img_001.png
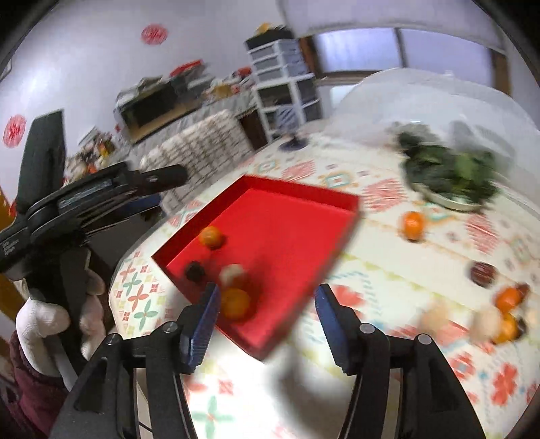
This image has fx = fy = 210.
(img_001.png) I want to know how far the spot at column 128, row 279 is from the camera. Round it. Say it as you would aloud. thirty-three centimetres
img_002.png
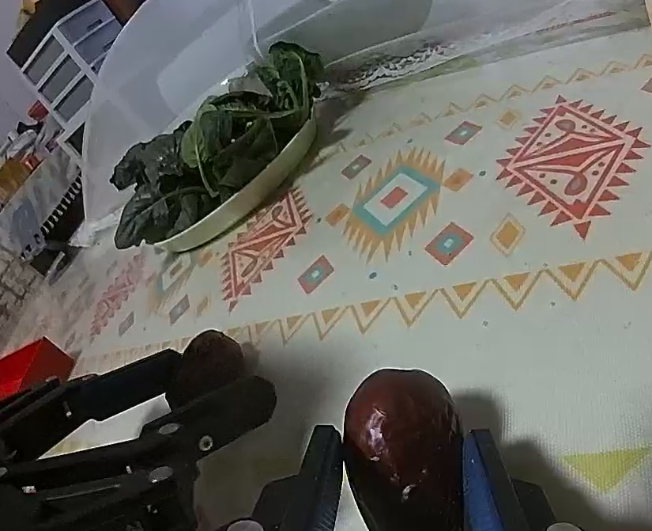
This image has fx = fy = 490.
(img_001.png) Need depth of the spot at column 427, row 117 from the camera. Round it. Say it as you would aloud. thirty-three centimetres
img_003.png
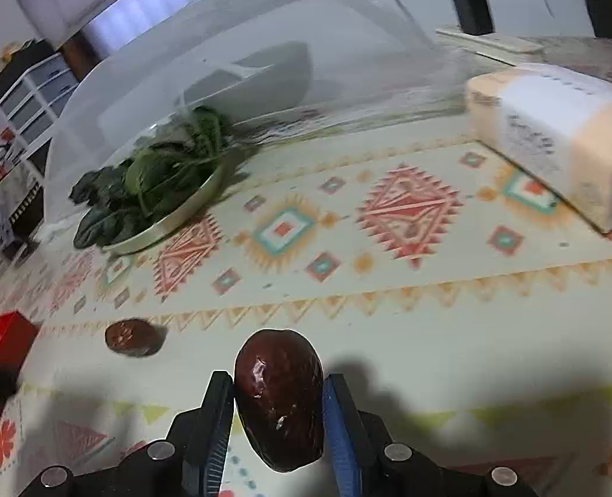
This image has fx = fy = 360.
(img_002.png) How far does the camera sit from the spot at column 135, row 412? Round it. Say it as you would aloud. twenty-six centimetres
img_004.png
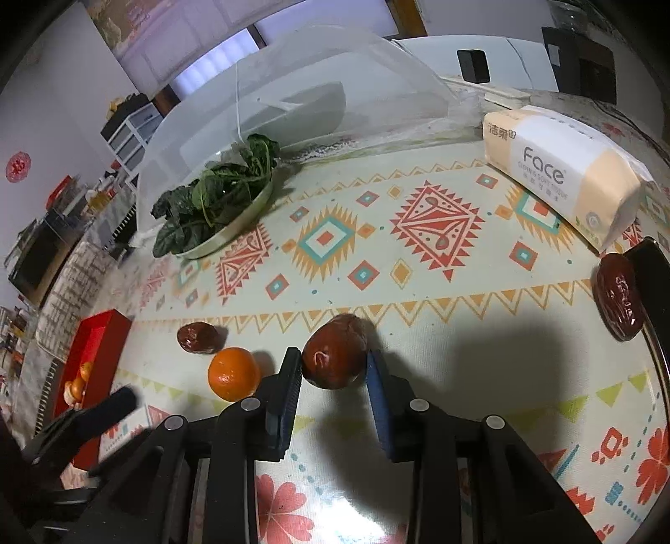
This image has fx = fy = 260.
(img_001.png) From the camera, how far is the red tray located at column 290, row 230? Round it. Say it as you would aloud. thirty centimetres
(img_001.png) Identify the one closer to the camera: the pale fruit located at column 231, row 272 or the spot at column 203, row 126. the pale fruit located at column 231, row 272
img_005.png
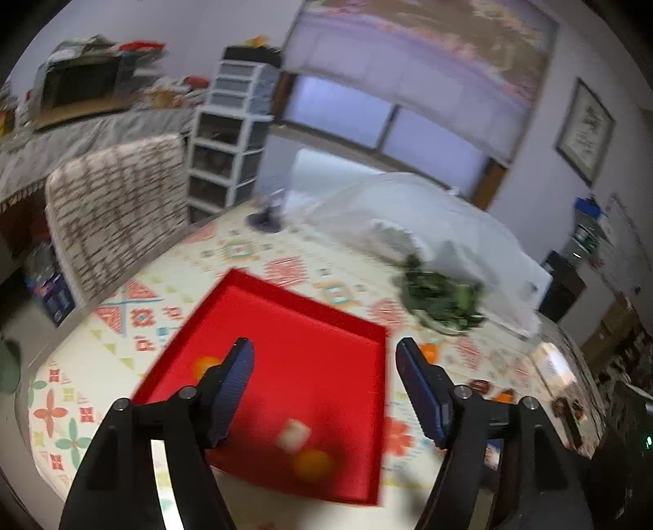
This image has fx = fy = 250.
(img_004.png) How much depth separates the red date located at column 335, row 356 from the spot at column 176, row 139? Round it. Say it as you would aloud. twenty-seven centimetres
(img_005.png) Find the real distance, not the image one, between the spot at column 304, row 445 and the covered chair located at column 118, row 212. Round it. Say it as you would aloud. fifty-four centimetres
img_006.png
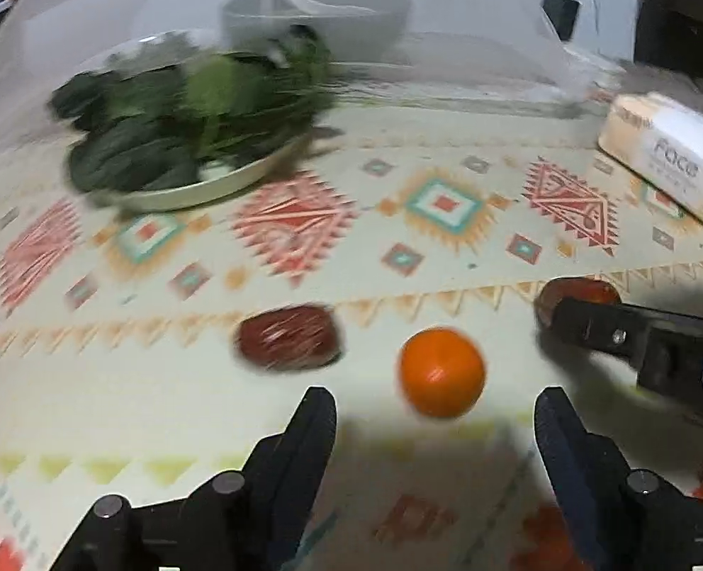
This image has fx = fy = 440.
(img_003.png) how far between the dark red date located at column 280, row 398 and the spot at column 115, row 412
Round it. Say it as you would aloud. sixteen centimetres
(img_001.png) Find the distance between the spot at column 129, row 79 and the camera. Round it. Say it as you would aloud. one hundred three centimetres
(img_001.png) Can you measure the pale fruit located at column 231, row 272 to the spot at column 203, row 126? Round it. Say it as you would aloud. sixty centimetres
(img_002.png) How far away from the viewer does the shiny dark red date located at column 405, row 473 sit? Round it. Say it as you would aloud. ten centimetres
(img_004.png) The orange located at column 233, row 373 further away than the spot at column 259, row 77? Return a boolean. false
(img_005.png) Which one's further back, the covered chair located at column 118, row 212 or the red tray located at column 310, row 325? the covered chair
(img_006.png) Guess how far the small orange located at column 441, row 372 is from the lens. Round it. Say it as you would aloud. fifteen centimetres
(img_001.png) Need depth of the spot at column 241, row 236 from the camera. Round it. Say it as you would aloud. thirty-one centimetres
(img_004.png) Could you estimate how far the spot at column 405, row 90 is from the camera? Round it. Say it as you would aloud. twenty-two centimetres
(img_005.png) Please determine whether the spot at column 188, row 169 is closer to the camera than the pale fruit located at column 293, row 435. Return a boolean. false
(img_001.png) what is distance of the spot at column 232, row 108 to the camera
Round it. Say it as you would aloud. one hundred thirty centimetres
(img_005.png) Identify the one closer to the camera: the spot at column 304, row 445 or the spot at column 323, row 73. the spot at column 304, row 445
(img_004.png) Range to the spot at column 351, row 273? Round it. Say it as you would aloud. eighteen centimetres
